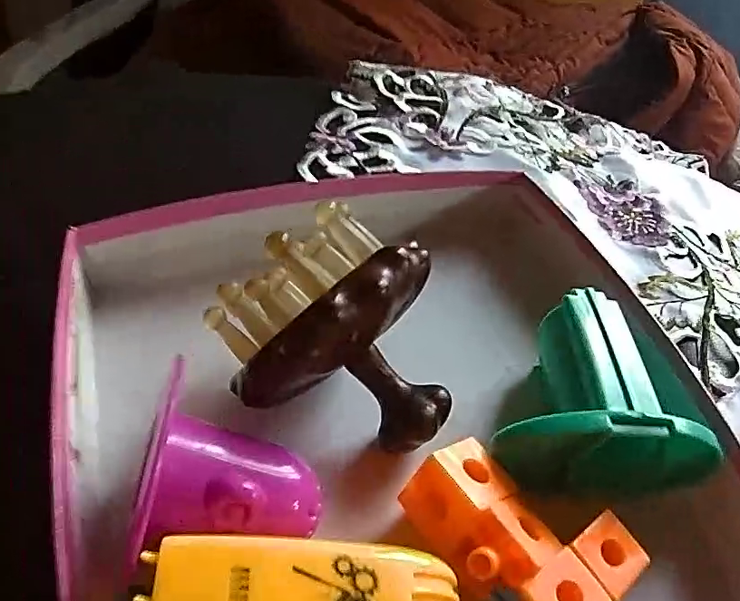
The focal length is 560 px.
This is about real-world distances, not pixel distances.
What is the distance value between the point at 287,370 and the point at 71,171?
220mm

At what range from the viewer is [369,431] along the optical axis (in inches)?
6.52

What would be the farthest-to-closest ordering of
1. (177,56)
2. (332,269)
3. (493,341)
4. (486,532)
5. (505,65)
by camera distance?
(177,56)
(505,65)
(493,341)
(332,269)
(486,532)

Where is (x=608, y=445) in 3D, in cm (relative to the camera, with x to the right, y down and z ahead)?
(6.6, 3.6, 13.9)

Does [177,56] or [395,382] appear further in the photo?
[177,56]

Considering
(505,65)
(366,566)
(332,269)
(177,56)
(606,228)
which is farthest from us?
(177,56)

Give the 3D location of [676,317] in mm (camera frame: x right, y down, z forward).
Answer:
(148, 0, 244)

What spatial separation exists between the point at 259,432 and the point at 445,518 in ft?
0.206

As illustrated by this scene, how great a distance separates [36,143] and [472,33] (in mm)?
518

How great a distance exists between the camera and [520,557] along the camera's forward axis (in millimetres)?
119

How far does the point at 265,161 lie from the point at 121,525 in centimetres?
20.5

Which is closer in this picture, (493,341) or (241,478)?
(241,478)

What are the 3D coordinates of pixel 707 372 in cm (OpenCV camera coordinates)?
(15.2, 2.2, 21.7)

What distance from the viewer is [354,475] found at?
6.06 inches

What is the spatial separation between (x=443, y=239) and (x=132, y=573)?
18.0cm

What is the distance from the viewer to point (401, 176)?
0.223 metres

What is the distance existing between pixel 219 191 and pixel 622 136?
0.304m

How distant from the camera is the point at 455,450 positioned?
13.9 cm

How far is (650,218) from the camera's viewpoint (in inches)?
12.02

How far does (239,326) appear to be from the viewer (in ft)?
0.459

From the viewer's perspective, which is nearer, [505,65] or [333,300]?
[333,300]

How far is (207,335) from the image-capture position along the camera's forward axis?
0.188 meters

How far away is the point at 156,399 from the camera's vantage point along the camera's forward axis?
0.166 metres
